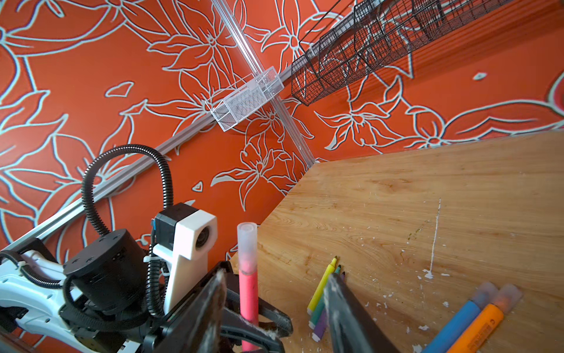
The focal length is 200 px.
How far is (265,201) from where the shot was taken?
2.833ft

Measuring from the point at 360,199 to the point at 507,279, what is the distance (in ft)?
1.013

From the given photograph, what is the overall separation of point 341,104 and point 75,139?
0.826m

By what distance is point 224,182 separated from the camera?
77.0cm

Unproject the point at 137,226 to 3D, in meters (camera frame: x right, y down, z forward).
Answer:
(-0.429, 0.162, 0.615)

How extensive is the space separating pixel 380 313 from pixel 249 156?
649mm

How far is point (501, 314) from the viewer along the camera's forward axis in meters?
0.234

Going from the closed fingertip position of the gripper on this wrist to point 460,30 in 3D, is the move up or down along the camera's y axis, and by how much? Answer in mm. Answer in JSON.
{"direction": "up", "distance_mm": 329}

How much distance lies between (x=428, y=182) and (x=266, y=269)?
0.456m

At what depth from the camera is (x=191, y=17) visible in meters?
0.743

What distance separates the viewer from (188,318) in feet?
0.219

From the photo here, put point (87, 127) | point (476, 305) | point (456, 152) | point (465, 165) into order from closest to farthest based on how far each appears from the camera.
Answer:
point (476, 305) < point (465, 165) < point (456, 152) < point (87, 127)

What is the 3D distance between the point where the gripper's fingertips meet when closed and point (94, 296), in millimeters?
219

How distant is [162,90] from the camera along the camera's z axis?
0.677 metres

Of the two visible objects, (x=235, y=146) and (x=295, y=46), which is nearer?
(x=295, y=46)

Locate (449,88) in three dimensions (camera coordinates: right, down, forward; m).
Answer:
(0.428, -0.188, 0.484)

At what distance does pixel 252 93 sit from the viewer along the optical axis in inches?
28.11

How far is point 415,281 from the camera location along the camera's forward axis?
319 mm

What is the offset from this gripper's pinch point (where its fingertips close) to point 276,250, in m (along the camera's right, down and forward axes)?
(0.004, 0.173, 0.500)

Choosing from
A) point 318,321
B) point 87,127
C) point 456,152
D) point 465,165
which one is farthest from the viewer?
point 87,127

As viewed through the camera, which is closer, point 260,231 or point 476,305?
point 476,305

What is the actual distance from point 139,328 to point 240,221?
23.44 inches

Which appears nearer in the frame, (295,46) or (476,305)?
(476,305)

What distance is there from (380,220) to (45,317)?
57.4cm

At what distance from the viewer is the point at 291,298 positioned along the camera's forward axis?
16.94 inches

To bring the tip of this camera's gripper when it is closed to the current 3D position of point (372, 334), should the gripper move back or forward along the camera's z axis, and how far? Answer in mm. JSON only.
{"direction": "back", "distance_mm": 34}

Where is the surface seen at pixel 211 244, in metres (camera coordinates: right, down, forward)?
(-0.060, 0.066, 0.188)
